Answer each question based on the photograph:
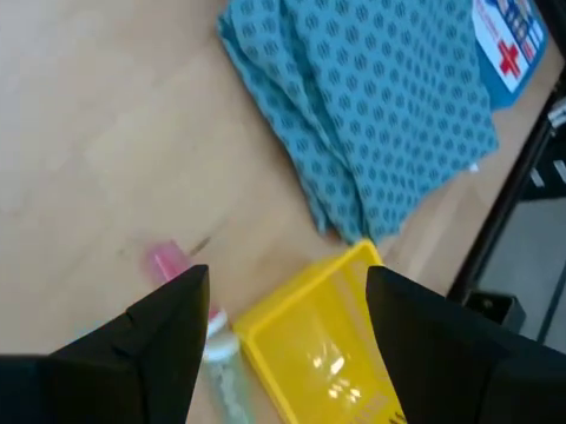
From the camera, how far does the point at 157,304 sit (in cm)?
7.7

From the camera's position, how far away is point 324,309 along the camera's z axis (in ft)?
1.09

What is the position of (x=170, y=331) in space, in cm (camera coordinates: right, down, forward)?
(-2.1, 2.3, 7.0)

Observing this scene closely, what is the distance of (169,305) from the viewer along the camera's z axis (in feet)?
0.25

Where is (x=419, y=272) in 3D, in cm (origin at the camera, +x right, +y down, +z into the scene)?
(14.3, 6.4, 41.6)

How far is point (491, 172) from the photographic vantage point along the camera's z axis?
50.9 centimetres

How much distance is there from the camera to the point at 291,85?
289 mm

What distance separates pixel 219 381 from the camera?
276mm

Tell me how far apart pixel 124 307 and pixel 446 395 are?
0.22 meters

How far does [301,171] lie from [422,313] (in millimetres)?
240

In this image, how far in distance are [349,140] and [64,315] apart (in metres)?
0.24

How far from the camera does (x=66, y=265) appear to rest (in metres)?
0.22

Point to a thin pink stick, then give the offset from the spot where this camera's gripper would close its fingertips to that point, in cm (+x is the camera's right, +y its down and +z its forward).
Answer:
[164, 258], offset (-8.2, 1.2, 14.6)

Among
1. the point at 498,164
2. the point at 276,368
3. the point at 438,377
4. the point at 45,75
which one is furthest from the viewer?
the point at 498,164

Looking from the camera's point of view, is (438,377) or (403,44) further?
(403,44)

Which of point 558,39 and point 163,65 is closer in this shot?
point 163,65

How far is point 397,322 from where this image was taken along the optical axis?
9.0 centimetres
